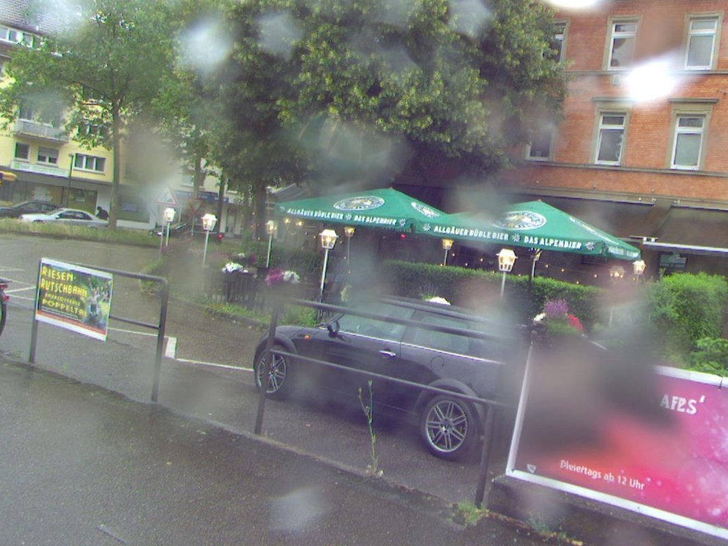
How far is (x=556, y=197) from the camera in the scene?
83.7ft

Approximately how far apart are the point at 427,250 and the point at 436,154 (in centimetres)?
833

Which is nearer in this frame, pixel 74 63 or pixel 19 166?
pixel 74 63

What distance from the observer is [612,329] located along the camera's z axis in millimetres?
15215

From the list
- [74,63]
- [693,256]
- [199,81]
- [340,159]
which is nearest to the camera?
[340,159]

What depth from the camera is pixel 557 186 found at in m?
25.7

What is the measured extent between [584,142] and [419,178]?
23.9 feet

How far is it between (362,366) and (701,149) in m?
20.2

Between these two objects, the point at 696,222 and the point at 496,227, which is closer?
the point at 496,227

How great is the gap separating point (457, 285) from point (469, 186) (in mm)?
8758

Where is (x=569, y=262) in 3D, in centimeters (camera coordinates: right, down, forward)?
(788, -39, 2533)

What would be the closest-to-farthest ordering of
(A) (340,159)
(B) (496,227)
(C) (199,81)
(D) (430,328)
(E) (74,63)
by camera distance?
(D) (430,328) → (B) (496,227) → (A) (340,159) → (C) (199,81) → (E) (74,63)

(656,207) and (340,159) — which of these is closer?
(340,159)

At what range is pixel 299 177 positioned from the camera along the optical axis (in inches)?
1035

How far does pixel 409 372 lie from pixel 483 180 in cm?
1677

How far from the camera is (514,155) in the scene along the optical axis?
2675cm

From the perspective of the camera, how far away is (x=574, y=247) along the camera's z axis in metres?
12.6

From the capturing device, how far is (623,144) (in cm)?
2429

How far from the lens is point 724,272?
22155 mm

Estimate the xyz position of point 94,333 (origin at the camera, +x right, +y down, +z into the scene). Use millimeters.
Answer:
(-2487, 541, 6628)

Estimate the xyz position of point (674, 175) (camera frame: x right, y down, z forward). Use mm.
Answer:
(11055, -3362, 23125)

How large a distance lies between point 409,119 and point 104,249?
1829 cm

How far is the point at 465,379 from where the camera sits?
20.8ft
